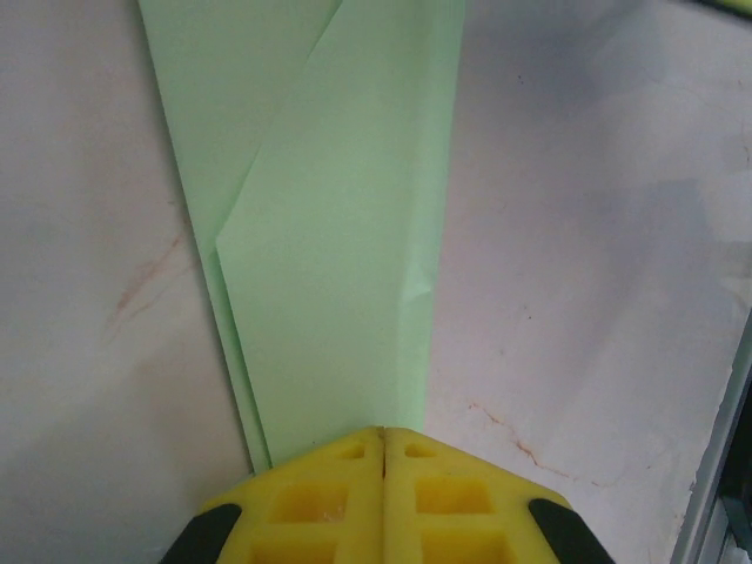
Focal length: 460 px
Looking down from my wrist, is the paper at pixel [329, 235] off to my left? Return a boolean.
True
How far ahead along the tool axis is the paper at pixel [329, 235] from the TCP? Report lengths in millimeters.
12
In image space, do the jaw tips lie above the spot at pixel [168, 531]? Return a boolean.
True
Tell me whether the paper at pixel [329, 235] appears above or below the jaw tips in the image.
Above
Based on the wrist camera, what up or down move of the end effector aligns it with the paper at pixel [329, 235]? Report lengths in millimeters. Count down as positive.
-42
